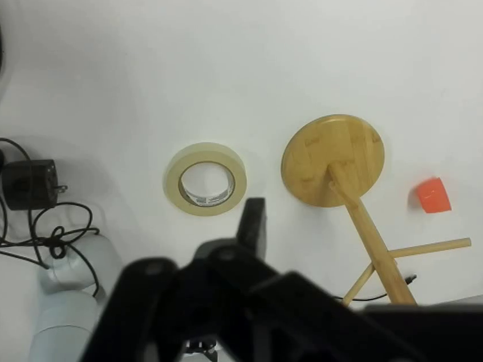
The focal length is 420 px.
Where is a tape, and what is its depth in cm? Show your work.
Location: (199, 153)
Edge pixels: (163, 179), (246, 179)
Span in the image = 246 - 163 = 83 px
Actual span ≈ 11.9 cm
Distance = focal length * actual span / span in the image = 420 * 11.9 / 83 = 60.2 cm
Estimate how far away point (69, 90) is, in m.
0.528
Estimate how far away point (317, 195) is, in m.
0.667
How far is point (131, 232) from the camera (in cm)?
66.0
